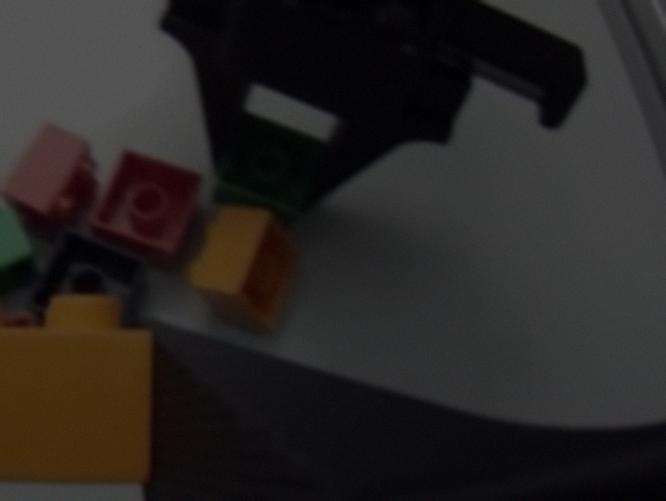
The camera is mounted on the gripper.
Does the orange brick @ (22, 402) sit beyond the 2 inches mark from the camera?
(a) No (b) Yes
(b)
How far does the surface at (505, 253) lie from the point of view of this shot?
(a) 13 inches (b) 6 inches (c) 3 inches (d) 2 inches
(a)
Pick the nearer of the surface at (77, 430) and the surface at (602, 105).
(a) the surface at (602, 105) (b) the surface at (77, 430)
(b)
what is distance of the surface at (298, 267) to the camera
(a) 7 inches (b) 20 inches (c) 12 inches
(c)
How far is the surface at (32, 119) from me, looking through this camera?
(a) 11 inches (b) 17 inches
(a)
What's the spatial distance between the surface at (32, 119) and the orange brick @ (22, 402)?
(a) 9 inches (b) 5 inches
(a)
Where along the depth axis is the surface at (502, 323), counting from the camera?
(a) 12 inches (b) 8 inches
(a)
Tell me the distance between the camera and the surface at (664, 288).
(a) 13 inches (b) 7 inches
(a)
